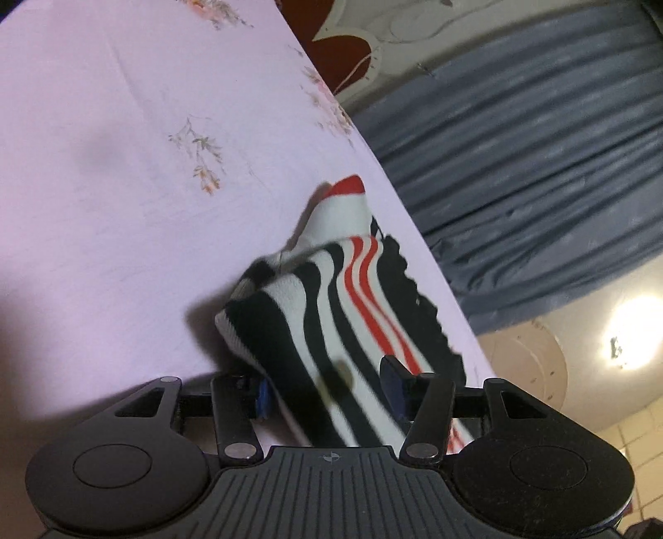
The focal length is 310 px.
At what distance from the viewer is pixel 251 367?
0.398 feet

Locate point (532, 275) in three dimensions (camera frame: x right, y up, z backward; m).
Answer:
(1.042, 0.067, -1.391)

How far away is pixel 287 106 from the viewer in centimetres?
31.1

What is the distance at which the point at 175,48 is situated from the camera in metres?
0.175

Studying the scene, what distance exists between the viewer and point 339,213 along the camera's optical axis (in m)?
0.231

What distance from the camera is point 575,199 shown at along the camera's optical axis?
48.26 inches

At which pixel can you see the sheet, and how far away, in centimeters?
(104,187), 10.6 centimeters

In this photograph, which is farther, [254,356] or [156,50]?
[156,50]

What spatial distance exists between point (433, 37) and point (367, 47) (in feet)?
1.152

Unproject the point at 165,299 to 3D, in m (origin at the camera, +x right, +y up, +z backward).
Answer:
(-0.071, -0.005, -0.118)

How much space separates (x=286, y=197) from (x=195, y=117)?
0.300ft

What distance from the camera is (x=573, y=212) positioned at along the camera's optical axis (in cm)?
125.5

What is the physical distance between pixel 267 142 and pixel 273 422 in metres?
0.214

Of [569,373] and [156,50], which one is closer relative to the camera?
[156,50]

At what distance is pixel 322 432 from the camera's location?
12.8 centimetres

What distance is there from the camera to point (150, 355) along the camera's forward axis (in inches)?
3.98

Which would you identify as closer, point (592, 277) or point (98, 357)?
point (98, 357)

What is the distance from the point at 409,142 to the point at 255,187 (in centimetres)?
141.2
